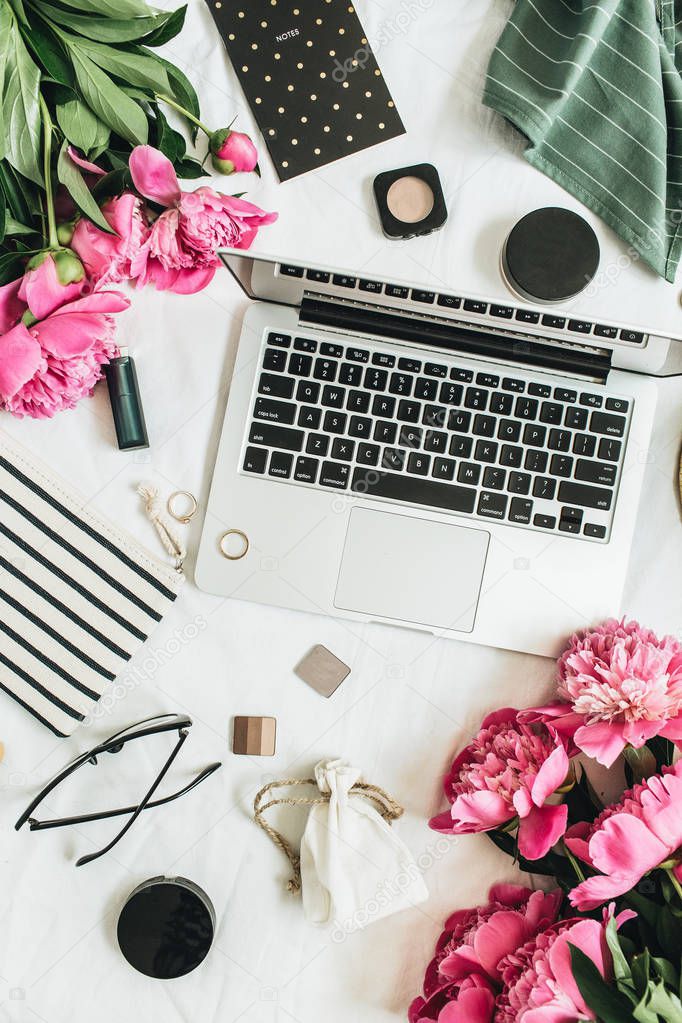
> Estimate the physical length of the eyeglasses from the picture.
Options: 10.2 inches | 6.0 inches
6.0 inches
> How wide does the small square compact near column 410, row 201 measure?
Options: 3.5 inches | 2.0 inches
2.0 inches
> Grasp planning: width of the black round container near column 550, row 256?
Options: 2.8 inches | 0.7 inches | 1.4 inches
2.8 inches
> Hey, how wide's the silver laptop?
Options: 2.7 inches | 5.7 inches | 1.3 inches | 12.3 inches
12.3 inches
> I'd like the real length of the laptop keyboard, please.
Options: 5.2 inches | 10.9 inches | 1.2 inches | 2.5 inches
10.9 inches
